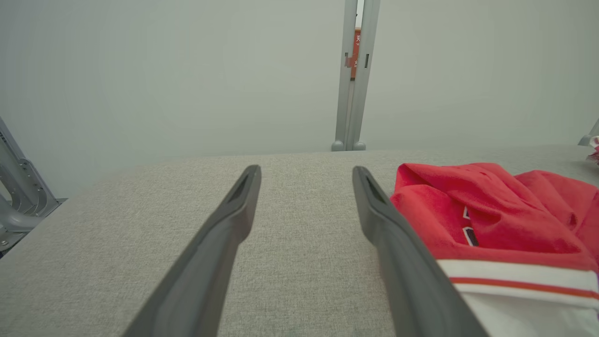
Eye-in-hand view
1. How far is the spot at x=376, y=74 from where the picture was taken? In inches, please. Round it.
25in
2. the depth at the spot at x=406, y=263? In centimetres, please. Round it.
6cm
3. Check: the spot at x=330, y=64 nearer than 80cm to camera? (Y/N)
Y
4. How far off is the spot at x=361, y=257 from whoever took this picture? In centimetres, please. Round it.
22cm
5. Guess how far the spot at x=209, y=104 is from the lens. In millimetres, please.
642mm
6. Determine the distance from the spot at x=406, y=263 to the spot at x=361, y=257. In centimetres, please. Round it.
17cm
